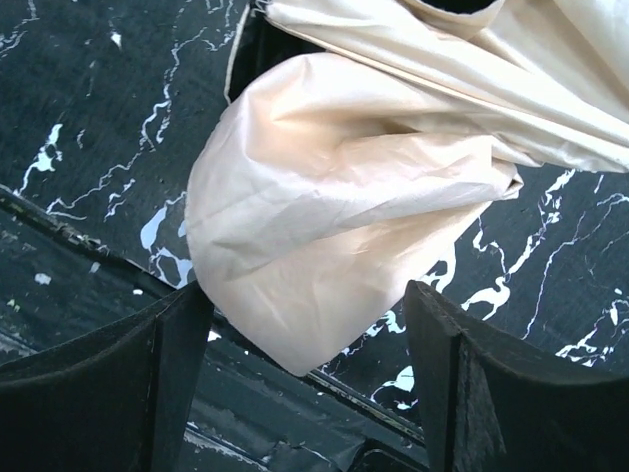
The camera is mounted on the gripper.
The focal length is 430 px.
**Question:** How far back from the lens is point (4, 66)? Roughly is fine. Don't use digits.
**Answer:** Twenty-two centimetres

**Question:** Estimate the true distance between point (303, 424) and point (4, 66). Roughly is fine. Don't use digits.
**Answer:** Twenty-six centimetres

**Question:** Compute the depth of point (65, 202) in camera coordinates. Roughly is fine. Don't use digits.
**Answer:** Twenty-three centimetres

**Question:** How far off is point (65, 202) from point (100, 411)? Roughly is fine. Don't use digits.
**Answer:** Nineteen centimetres

